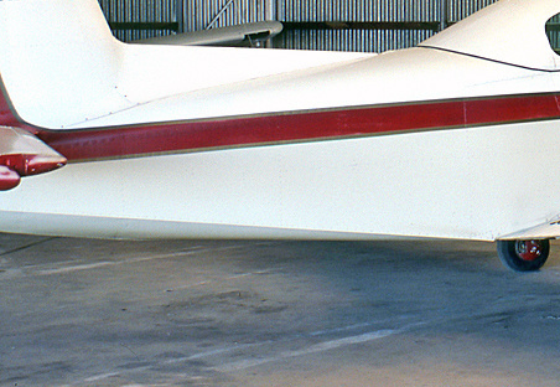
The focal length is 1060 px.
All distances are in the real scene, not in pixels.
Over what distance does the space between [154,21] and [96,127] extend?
1127cm

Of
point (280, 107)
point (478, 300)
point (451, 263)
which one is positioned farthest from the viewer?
point (451, 263)

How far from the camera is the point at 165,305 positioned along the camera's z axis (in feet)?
23.9

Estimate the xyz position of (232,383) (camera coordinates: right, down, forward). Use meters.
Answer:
(-0.23, 0.94, 5.44)

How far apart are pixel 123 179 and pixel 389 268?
10.3 feet

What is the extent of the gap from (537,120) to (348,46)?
34.6 feet

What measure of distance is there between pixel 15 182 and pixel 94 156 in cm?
53

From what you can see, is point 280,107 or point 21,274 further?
point 21,274

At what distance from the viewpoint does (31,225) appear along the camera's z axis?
19.2 feet

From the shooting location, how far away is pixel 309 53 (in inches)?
254

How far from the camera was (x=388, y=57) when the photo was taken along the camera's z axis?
20.7ft

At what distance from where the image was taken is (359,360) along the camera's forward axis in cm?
578

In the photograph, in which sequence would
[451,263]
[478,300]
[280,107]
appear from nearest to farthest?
[280,107] < [478,300] < [451,263]

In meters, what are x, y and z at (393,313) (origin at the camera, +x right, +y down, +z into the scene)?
(0.73, 0.77, 6.86)

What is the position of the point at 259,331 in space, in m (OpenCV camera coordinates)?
(-0.12, 0.82, 6.48)

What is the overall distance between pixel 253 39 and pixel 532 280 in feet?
30.0

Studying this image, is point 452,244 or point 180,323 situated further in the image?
point 452,244

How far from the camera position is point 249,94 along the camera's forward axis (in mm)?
5865

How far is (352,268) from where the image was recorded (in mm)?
8400

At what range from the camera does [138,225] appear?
5.83 m

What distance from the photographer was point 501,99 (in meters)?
5.98

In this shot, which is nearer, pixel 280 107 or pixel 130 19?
pixel 280 107

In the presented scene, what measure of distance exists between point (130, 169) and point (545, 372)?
2.42 meters
